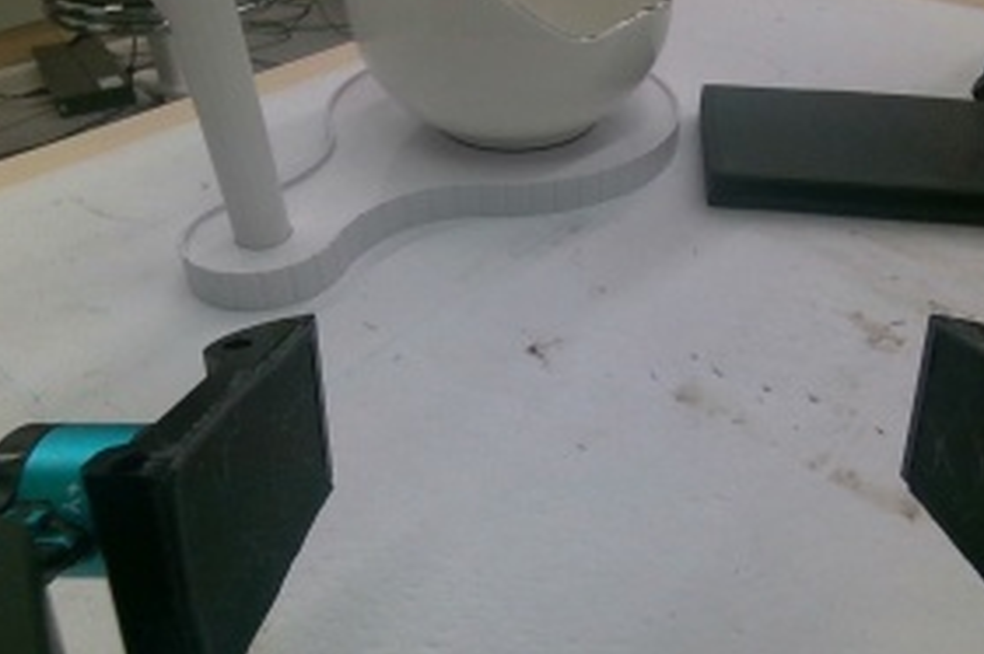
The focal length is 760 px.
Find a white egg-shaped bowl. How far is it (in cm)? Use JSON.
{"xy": [506, 19], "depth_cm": 26.6}
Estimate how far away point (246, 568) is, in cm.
7.6
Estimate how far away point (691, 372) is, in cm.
24.4
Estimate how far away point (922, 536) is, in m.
0.20
